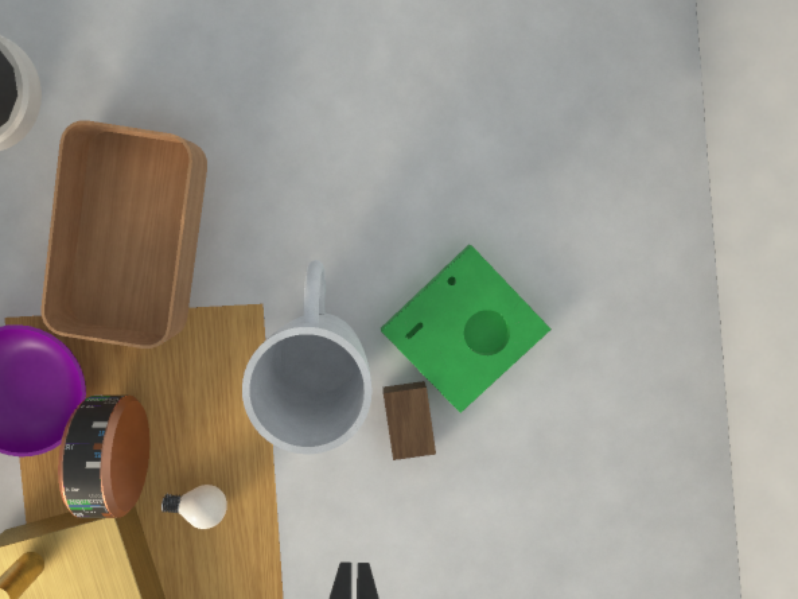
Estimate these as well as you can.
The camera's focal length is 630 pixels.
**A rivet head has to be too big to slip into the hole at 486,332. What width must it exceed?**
1.4 inches

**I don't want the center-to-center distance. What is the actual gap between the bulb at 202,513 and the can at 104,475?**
0.7 inches

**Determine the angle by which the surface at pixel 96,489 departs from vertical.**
80°

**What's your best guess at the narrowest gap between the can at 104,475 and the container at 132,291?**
1.5 inches

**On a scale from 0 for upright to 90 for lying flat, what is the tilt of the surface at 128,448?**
0°

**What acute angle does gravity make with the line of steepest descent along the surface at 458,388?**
90°

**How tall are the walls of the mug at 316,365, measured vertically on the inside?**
3.9 inches

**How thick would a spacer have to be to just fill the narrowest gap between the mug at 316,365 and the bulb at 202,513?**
3.7 inches

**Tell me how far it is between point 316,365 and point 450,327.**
4.2 inches

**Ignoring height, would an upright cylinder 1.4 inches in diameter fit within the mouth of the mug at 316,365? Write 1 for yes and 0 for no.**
1

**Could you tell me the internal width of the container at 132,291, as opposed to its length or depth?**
3.5 inches

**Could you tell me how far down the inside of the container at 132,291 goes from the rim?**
1.6 inches

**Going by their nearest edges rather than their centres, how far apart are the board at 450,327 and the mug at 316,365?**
0.7 inches

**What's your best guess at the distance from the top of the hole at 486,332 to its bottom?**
0.4 inches

